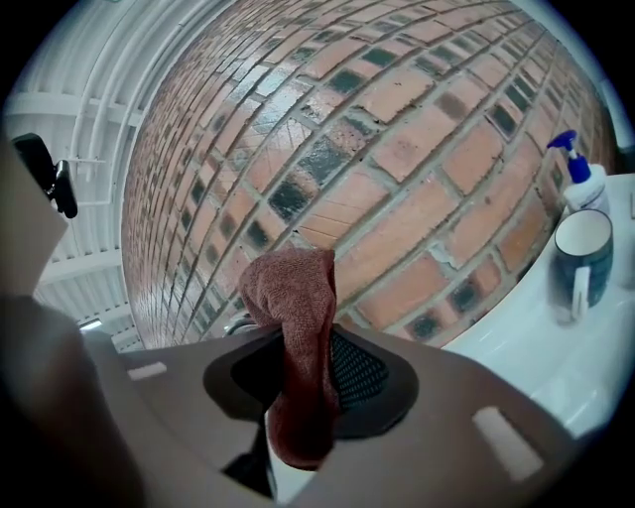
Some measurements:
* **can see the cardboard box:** Nope.
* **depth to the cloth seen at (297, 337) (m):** 0.067
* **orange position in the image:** Not found.
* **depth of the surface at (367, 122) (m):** 0.141
